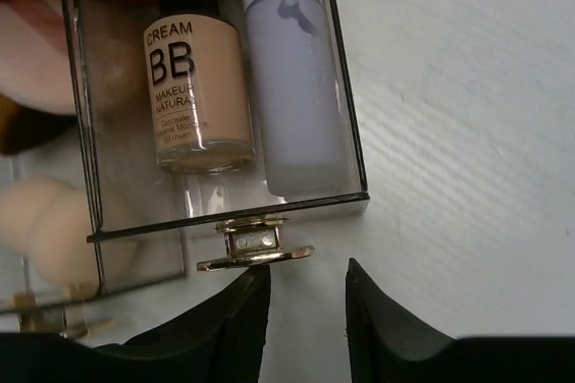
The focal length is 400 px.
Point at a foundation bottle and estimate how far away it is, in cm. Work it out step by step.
Location: (195, 64)
Endpoints: (148, 78), (243, 67)
Size in the image = sqrt((243 - 148)^2 + (78 - 67)^2) = 96 px
Actual size: about 3.4 cm
Depth = focal length * actual size / size in the image = 400 * 3.4 / 96 = 14.2 cm
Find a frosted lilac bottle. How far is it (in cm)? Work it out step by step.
Location: (293, 60)
Endpoints: (255, 88), (335, 77)
Size in the image = sqrt((335 - 255)^2 + (88 - 77)^2) = 81 px
Actual size: about 3.0 cm
Depth = focal length * actual size / size in the image = 400 * 3.0 / 81 = 14.8 cm
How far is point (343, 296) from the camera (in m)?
0.17
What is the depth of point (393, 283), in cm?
16.9
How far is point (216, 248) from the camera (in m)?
0.17
